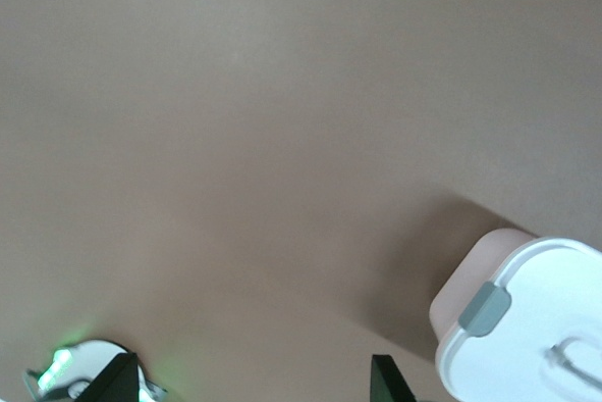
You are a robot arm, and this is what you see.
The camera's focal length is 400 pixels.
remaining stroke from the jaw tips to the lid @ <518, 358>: 30.4 cm
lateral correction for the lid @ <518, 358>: Right
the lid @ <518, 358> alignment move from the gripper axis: Right: 30.3 cm / down: 12.7 cm
